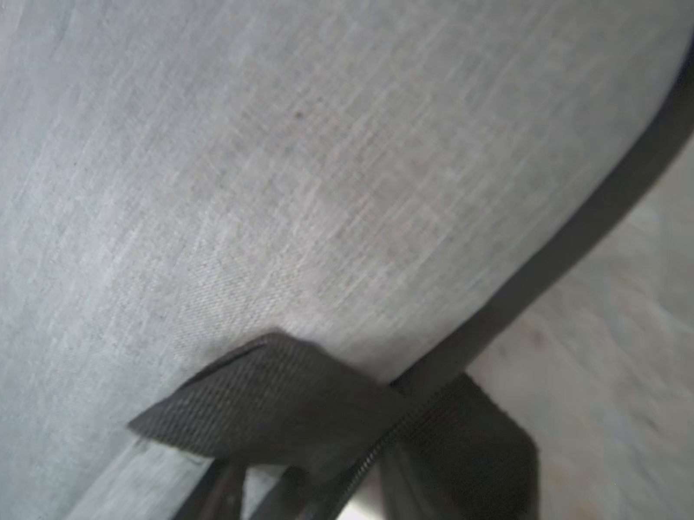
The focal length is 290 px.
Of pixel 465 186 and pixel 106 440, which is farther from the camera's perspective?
pixel 106 440

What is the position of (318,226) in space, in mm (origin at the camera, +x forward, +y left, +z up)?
(79, 8, 8)

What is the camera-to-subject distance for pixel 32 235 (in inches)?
3.76

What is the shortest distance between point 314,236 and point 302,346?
29mm

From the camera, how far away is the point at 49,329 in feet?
0.311

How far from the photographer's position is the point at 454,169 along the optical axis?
0.245ft

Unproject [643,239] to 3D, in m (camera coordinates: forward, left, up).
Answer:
(0.083, -0.076, 0.005)

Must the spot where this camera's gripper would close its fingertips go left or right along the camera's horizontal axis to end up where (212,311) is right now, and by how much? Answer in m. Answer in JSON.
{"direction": "left", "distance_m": 0.032}

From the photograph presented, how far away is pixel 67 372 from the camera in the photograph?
9.4 centimetres

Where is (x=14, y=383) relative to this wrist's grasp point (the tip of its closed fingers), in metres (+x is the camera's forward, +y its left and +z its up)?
(0.005, 0.120, 0.008)

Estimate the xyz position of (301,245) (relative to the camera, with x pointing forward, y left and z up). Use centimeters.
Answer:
(7.9, 1.3, 0.4)

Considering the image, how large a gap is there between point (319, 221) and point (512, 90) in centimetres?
5.4

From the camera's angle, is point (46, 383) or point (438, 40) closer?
point (438, 40)

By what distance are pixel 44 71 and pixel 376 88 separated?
0.119 m

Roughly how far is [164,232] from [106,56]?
58mm

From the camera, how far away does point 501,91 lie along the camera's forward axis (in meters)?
0.074

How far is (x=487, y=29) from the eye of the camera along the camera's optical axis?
7.5 cm

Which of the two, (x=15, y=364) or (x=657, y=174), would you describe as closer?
(x=657, y=174)

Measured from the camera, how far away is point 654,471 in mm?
82

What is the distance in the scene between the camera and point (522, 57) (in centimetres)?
7.4

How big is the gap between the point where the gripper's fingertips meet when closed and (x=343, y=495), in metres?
0.017

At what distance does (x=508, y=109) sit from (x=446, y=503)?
0.277 ft

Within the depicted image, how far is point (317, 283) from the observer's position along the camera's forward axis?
0.261 feet

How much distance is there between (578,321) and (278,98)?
0.103 metres
